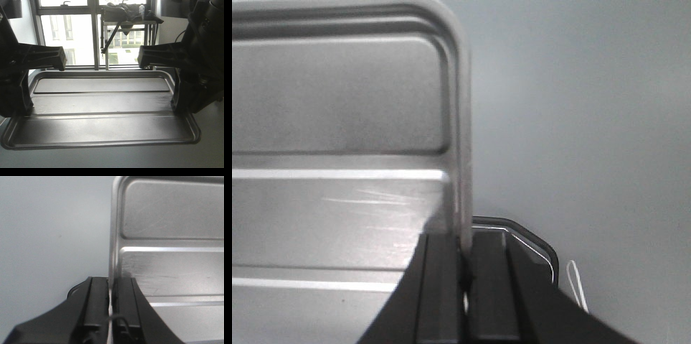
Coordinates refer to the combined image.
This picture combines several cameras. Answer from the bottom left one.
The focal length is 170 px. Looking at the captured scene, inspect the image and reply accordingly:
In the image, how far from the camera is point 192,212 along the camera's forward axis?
12.4 cm

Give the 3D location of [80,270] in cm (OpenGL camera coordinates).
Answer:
(-15.5, -10.2, -97.8)

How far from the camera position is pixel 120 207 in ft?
0.383

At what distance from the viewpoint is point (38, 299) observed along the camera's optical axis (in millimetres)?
959

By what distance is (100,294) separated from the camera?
0.316ft

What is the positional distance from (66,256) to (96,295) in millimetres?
897

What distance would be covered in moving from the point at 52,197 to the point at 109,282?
36.44 inches

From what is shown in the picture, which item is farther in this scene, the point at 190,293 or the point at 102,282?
the point at 190,293

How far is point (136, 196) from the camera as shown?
4.60 inches

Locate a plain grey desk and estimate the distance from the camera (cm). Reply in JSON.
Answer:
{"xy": [53, 228], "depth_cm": 94.6}

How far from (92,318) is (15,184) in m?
1.033

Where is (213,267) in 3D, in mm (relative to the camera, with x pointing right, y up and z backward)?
(81, -12, -136)

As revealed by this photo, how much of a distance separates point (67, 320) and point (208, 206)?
4.67 inches

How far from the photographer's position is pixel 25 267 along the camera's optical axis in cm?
94.3

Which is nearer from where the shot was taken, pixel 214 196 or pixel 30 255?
pixel 214 196

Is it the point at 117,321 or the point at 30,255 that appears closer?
the point at 117,321

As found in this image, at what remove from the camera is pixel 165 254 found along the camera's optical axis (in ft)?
0.426

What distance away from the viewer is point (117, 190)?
0.371ft
